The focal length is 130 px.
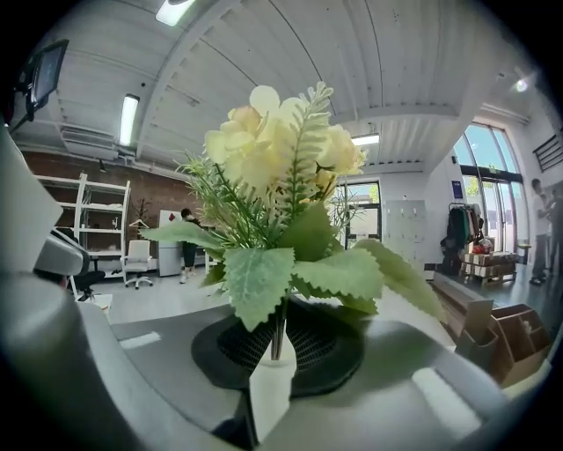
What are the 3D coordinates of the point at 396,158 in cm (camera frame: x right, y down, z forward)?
(271.6, -167.6, 232.5)

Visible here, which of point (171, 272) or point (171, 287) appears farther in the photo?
point (171, 272)

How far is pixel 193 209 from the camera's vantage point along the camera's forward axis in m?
3.481

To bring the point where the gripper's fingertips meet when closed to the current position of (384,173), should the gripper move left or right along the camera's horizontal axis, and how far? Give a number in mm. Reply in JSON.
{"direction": "right", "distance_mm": 2681}

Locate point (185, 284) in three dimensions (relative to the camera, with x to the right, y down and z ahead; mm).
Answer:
(-1895, 1101, 2173)

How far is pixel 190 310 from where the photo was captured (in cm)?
142.5

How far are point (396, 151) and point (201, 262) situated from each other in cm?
586.5

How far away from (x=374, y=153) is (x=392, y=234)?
1.822 metres

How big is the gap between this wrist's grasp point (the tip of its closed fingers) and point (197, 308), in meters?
2.102

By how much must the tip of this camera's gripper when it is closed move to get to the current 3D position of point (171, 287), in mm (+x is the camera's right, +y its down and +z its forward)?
(-2046, 1037, 1830)

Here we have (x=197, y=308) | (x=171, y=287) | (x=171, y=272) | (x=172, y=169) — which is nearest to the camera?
(x=197, y=308)

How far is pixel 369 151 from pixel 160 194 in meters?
5.039

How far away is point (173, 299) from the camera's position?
1.599 m

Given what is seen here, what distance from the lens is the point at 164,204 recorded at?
2764mm

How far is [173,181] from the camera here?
2906mm

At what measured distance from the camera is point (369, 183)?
123.69 inches

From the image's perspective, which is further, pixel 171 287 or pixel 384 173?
pixel 384 173

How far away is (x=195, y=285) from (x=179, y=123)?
2.982 m

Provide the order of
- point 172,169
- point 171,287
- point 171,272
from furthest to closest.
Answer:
1. point 172,169
2. point 171,272
3. point 171,287

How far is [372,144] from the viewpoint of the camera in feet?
6.903

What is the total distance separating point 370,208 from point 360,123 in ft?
7.576

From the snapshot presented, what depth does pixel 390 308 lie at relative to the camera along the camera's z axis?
1.431 m

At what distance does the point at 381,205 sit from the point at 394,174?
2.909 ft

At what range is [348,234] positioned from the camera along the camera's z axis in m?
3.409

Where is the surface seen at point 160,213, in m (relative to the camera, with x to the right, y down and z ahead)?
(-2.604, -0.336, 2.275)

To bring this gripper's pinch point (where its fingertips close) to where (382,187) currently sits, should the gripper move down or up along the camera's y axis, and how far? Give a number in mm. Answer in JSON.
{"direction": "up", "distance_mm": 1126}

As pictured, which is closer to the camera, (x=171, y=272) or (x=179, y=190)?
(x=171, y=272)
